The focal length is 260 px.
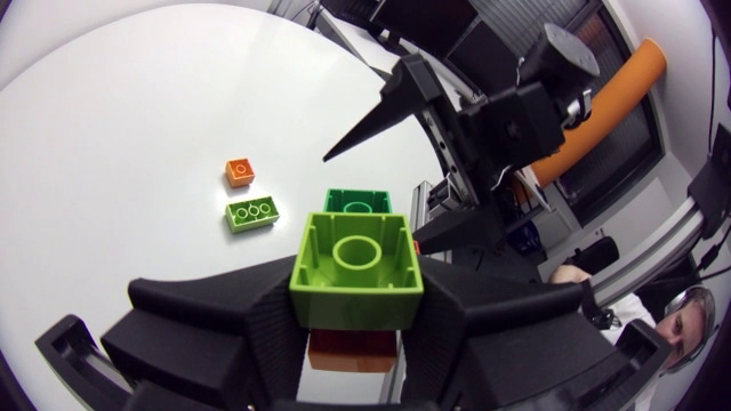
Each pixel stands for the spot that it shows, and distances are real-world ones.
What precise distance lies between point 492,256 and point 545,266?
1310mm

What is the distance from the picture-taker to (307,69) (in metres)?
0.631

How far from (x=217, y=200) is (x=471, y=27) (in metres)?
1.704

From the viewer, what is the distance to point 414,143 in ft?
2.305

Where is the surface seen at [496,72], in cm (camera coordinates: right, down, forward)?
(95.9, -75.8, 142.8)

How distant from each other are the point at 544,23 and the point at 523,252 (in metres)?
2.371

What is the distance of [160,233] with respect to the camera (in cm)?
23.3

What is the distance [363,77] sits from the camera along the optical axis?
2.628 feet

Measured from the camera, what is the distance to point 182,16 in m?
0.479

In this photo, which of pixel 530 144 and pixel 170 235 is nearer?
pixel 530 144

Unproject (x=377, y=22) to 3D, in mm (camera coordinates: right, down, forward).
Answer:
(115, -768, 1045)

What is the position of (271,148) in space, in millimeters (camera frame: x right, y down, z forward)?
(-132, -59, 403)

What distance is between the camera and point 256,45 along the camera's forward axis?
0.574m

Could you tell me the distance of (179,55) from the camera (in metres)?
0.400

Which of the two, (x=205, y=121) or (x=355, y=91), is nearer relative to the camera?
(x=205, y=121)

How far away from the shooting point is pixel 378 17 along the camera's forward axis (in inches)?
40.25

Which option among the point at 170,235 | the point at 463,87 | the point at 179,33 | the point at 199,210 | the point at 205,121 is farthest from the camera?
the point at 463,87

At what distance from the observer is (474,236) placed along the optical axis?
16.1 centimetres

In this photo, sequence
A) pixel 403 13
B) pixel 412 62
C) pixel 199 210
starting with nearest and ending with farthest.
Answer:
pixel 412 62
pixel 199 210
pixel 403 13

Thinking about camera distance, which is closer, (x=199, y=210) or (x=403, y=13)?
(x=199, y=210)

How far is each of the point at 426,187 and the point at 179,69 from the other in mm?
556

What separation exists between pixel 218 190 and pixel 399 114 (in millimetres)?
261

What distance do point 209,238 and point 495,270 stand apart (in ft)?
7.285
